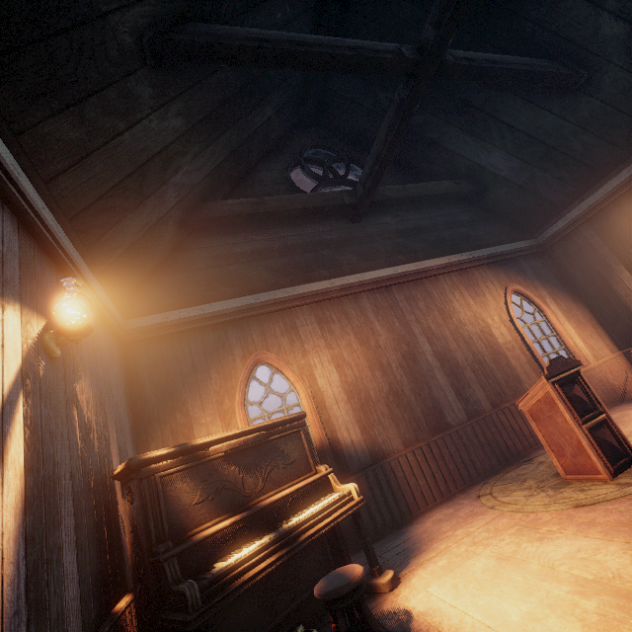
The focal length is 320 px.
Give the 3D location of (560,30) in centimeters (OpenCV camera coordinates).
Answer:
(424, -496, 548)

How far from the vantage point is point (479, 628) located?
6.88 ft

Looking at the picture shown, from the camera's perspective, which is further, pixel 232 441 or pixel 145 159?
pixel 145 159

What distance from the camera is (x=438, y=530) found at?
3.86m

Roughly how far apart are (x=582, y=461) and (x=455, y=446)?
1.88 m

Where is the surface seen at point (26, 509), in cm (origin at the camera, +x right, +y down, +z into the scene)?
(-159, 106, 173)

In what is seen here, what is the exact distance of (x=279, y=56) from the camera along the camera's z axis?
374cm

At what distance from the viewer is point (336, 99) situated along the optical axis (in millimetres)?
7770

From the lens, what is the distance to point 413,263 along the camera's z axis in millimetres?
6871

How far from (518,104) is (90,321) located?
8.55m

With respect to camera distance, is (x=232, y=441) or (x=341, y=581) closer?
(x=341, y=581)

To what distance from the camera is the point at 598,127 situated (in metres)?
6.29

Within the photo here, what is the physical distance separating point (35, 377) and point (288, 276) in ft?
14.3

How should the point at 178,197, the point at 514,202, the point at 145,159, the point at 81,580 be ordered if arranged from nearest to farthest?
1. the point at 81,580
2. the point at 145,159
3. the point at 178,197
4. the point at 514,202

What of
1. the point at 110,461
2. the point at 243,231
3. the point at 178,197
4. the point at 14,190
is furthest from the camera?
the point at 243,231

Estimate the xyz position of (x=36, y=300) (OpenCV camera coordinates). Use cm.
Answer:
(-214, -12, 242)

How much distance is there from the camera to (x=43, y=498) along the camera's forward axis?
1919 mm

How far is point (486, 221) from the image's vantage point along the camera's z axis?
834 centimetres

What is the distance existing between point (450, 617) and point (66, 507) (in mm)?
2829

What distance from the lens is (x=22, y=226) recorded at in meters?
2.48

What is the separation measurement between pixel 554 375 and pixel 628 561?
6.60 ft

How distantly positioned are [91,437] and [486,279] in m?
7.69
